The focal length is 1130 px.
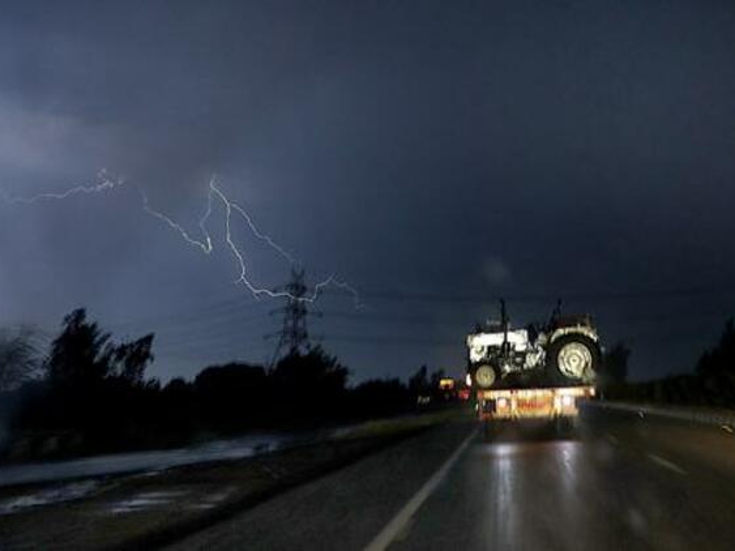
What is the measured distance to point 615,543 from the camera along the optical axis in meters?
11.3

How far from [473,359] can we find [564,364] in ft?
17.5

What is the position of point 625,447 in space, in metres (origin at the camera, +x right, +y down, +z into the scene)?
(6.44, 4.28, 28.11)

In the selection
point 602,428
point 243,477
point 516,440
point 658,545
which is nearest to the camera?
point 658,545

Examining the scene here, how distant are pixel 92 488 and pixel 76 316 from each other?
152 ft

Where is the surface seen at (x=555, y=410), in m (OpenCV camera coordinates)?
(5.26, 3.78, 31.54)

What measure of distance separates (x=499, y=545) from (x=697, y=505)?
451 cm

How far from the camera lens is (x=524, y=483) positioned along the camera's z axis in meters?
18.4

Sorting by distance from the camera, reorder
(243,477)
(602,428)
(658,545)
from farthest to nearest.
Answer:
(602,428) > (243,477) > (658,545)

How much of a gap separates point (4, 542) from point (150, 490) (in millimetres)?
6344

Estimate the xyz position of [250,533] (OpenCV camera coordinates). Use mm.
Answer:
(-1344, 2949, 12862)

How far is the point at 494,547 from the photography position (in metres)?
11.2

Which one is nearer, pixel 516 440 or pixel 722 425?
pixel 516 440

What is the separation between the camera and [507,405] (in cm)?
3217

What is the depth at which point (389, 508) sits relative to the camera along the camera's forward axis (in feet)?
50.2

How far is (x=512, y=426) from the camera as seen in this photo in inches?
1487

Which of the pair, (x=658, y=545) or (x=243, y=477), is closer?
(x=658, y=545)

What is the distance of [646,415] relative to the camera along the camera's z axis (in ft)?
197

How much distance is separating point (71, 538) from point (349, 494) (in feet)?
20.3

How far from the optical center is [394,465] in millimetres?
24335

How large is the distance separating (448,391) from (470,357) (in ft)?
6.83

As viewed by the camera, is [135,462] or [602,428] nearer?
[135,462]

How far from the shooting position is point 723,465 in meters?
22.1
